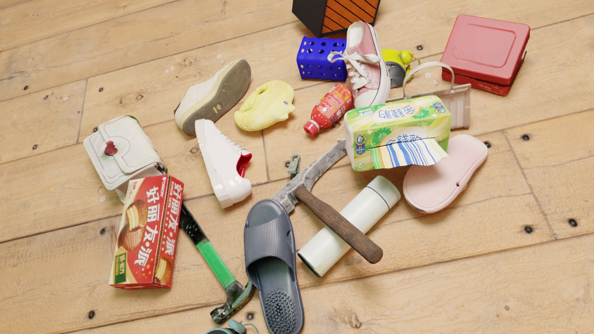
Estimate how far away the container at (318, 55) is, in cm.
105.6
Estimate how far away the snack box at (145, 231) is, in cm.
91.5
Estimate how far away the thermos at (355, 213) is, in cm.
83.8
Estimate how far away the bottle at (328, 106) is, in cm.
99.0
